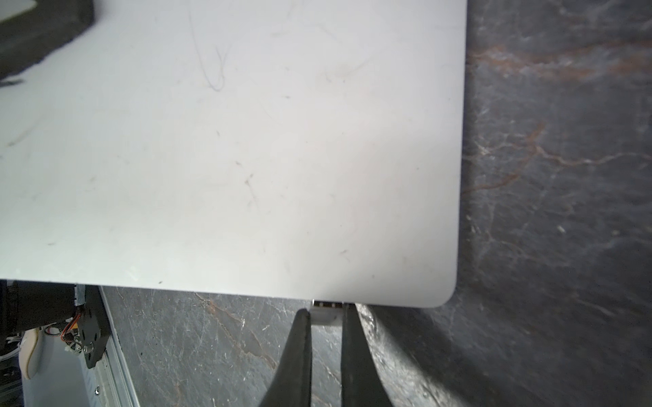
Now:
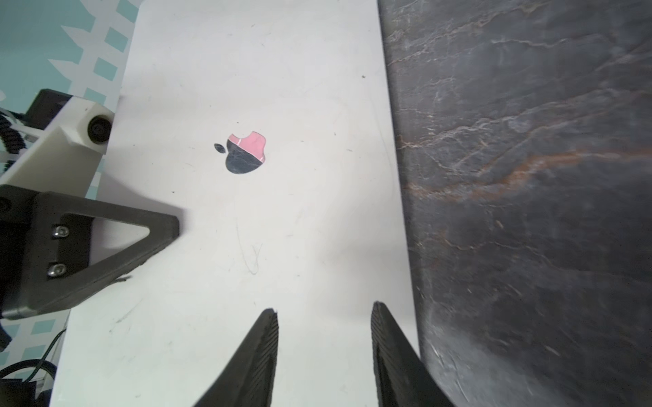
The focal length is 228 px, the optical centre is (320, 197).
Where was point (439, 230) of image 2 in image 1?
[529, 128]
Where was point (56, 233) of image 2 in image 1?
moved
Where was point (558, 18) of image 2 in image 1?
out of view
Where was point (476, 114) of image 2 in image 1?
out of view
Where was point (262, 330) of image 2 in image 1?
on the gripper
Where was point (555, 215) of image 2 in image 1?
out of view
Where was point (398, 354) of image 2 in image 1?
on the gripper
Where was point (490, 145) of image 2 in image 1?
out of view
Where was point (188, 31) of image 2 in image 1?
out of view
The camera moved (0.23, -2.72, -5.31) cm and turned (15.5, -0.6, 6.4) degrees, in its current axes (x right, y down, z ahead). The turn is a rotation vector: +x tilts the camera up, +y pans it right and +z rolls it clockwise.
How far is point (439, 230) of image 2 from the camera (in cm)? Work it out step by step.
Same point in image 1: (529, 128)
Lens distortion: small
Without the rotation = (529, 128) rotated by (-15.5, 0.6, -6.4) degrees = (516, 170)
Shift in x = 516 - 439 = 77 px
Pixels from centre = 516 - 320 = 196 px
Depth = (focal length × move right - pixels from centre × move ahead) / shift = (228 × 0.23 - 196 × (-5.31)) / 77 = (52.44 - (-1040.76)) / 77 = 1093.2 / 77 = 14.2 cm
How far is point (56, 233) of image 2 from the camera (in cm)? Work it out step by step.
Same point in image 1: it moved, so can't triangulate
Depth ≈ 13.2 cm
